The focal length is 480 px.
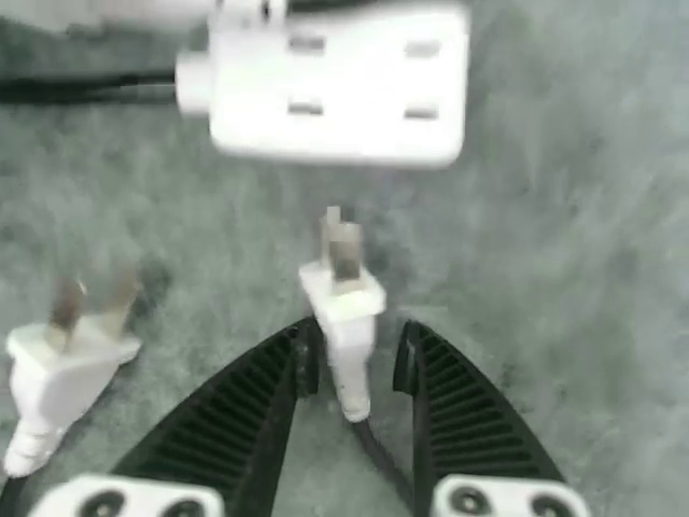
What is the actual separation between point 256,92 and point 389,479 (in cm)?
10.5

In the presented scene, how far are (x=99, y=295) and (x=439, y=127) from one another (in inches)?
3.31

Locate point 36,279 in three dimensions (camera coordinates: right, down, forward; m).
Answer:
(-0.071, 0.005, 0.109)

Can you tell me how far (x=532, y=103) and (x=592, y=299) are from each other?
0.054 meters

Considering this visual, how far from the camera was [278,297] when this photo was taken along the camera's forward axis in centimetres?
11.8

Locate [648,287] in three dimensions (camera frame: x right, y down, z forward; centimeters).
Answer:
(8.0, 0.8, 13.2)

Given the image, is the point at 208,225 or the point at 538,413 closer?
the point at 208,225

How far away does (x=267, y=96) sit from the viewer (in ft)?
0.302

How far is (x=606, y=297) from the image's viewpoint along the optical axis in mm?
131

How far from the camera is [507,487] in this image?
3.05 inches

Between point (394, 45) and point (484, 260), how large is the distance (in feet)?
0.189

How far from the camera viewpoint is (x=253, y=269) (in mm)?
116

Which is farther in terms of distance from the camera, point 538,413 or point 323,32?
point 538,413

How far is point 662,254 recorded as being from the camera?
131mm

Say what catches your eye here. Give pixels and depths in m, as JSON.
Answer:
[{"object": "two-prong plug", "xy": [341, 296], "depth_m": 0.102}]

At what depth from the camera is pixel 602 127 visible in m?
0.122

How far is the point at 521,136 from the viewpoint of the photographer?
119 mm

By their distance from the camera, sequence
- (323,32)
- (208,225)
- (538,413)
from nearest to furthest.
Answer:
(323,32)
(208,225)
(538,413)
